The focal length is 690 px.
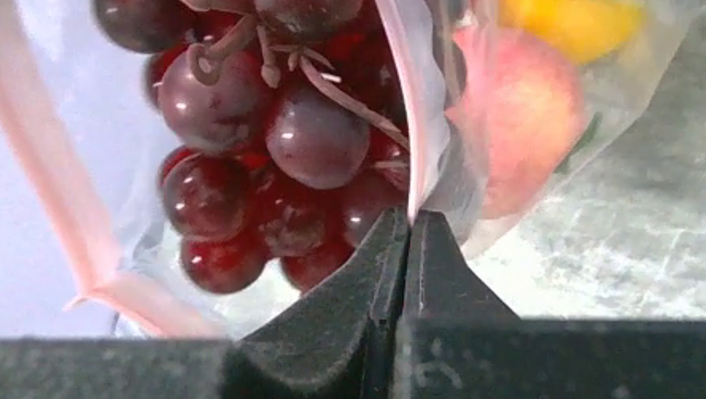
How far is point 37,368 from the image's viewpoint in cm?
3.6

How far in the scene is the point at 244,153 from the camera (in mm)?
158

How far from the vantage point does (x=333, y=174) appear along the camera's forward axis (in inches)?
5.79

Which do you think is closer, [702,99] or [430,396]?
[430,396]

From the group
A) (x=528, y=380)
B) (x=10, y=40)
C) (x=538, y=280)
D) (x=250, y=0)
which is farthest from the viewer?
(x=538, y=280)

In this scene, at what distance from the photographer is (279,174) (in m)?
0.16

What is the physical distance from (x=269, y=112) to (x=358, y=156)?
2.1 centimetres

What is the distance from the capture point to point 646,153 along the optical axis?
0.30m

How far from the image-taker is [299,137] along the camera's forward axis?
5.64 inches

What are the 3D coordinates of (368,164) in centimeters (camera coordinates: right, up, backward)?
(0.4, 0.8, -15.7)

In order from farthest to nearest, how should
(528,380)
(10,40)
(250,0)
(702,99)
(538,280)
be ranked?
1. (538,280)
2. (702,99)
3. (10,40)
4. (250,0)
5. (528,380)

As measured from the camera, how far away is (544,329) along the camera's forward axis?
34mm

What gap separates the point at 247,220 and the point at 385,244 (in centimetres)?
5.0

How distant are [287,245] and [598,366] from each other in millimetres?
131

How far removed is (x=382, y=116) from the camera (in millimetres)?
153

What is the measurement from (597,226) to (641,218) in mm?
23

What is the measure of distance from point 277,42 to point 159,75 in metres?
0.03

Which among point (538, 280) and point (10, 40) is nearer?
point (10, 40)

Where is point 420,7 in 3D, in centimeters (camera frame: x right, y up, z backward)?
(1.4, 3.9, -13.7)

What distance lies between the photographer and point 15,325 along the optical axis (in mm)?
617

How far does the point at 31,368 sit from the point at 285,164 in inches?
4.41

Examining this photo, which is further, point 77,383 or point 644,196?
point 644,196

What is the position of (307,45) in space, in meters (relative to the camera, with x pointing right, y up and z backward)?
(-0.009, 0.032, -0.143)
